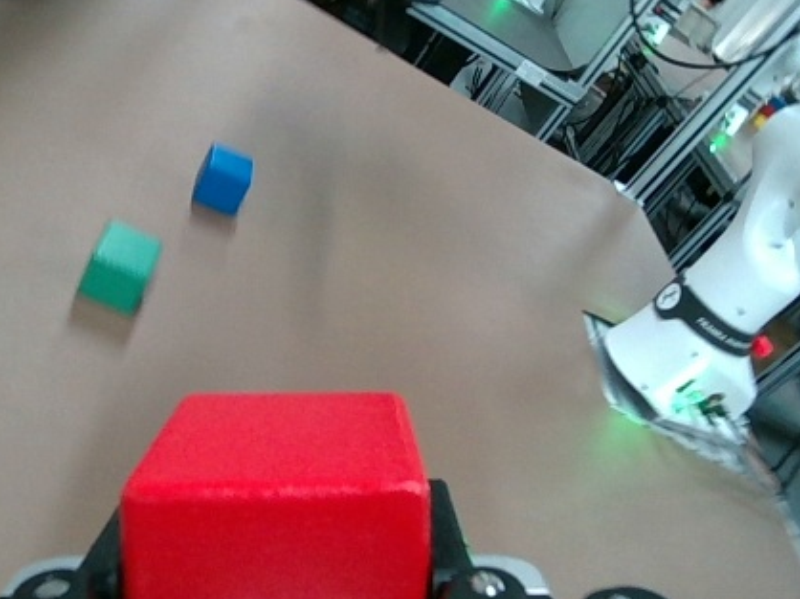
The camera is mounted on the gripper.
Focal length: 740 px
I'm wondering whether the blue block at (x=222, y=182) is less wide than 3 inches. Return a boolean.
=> true
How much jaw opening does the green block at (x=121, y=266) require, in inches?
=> 2.0 inches
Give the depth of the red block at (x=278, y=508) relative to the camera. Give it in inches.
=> 4.5 inches
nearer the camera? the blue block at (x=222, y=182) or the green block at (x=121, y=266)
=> the green block
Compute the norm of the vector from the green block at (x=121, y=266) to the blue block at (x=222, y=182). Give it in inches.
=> 8.4 inches
